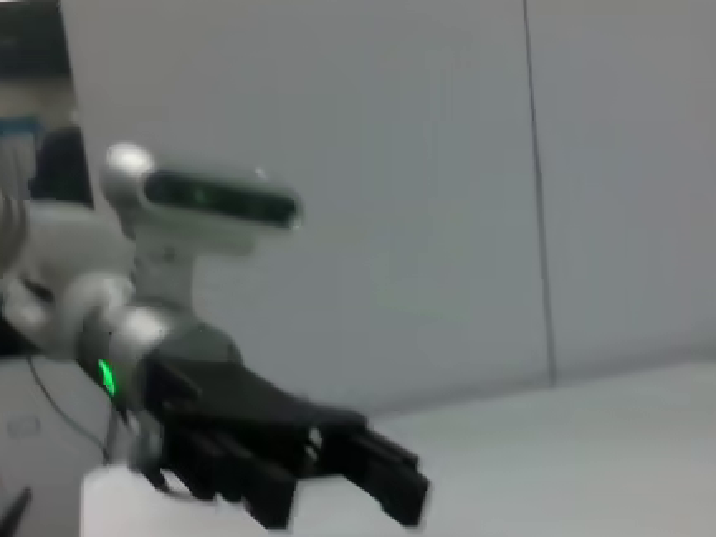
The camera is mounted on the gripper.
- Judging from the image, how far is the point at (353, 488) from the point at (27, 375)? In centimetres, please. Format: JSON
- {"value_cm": 109.4}
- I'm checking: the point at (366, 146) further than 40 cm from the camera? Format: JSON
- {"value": true}
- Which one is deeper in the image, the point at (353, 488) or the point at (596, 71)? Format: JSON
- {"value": "point at (596, 71)"}
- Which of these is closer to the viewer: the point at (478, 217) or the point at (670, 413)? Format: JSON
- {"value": "point at (670, 413)"}
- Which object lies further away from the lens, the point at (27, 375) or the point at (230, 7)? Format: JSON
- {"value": "point at (27, 375)"}
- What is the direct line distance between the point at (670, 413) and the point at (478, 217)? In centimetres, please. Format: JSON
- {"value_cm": 25.3}
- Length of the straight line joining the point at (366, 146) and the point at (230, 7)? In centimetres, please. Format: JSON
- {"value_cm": 16.5}
